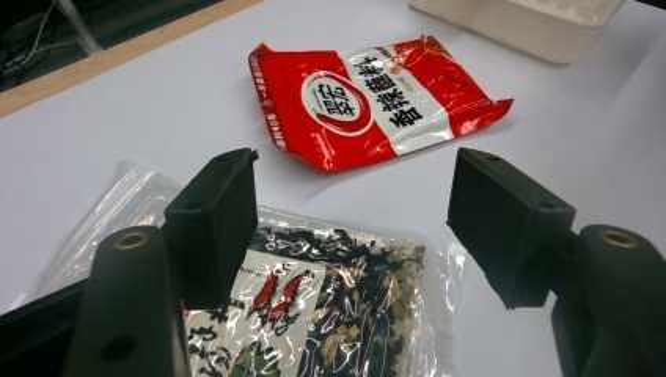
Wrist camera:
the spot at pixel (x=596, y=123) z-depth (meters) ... 0.321
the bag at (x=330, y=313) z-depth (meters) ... 0.195
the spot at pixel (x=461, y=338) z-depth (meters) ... 0.211
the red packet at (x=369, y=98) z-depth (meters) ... 0.330
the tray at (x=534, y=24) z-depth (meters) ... 0.351
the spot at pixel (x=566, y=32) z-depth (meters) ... 0.336
